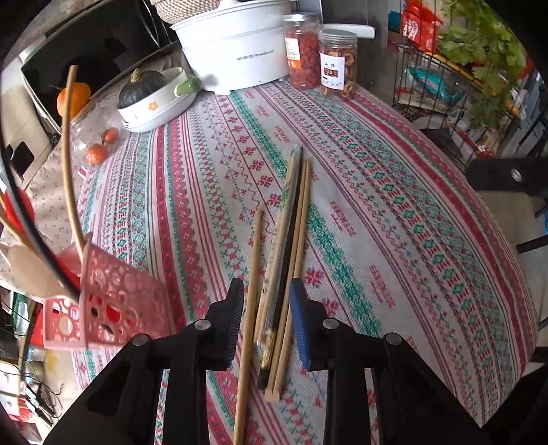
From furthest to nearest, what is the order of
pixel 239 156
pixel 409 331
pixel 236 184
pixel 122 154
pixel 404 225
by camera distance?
pixel 122 154
pixel 239 156
pixel 236 184
pixel 404 225
pixel 409 331

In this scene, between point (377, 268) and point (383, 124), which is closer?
point (377, 268)

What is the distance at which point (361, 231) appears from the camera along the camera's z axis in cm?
18.0

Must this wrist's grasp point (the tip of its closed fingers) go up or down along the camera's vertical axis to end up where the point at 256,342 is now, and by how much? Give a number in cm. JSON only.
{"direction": "down", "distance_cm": 5.4}

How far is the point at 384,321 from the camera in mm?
140

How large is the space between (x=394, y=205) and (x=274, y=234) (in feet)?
0.41

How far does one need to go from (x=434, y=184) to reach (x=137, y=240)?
0.36 metres

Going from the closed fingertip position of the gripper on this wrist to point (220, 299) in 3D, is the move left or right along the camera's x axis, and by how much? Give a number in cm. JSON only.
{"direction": "left", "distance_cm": 4.1}

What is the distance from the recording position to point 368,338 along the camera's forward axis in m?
0.07

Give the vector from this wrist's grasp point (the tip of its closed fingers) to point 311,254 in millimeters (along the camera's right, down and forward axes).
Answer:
(38, -15, 50)

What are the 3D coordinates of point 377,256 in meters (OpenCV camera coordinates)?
(0.096, 0.022, 0.166)

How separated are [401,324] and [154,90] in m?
0.48

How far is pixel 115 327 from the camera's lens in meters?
0.10

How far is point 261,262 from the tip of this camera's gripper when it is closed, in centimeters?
5.3

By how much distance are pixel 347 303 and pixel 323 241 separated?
59 mm

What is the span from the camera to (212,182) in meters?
0.24

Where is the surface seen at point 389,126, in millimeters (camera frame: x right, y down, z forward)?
(173, -149, 237)

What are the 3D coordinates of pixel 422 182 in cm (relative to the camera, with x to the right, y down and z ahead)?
(17.7, -5.6, 19.0)

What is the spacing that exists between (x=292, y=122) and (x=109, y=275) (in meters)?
0.28

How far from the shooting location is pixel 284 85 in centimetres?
33.2

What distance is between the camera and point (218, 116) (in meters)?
0.31

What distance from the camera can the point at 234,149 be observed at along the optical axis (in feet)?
0.85

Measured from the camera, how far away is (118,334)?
0.334 ft

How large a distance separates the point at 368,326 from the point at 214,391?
0.454 ft

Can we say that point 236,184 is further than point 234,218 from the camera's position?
Yes

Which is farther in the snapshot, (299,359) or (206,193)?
(206,193)

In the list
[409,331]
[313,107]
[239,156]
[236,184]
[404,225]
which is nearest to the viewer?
[409,331]
